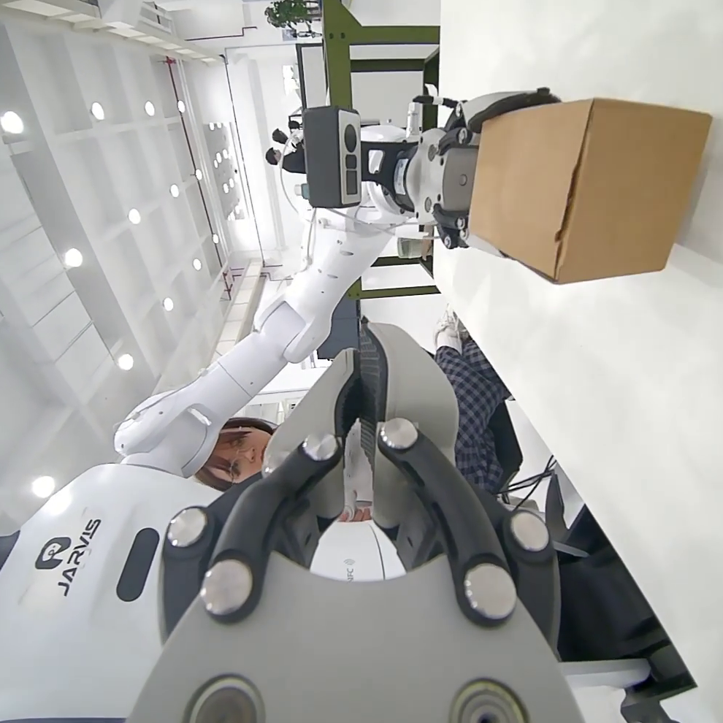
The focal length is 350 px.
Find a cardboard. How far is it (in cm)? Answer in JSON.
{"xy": [580, 192], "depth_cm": 15.9}
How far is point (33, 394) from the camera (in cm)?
340.5
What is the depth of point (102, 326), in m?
4.178
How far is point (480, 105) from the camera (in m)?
0.207
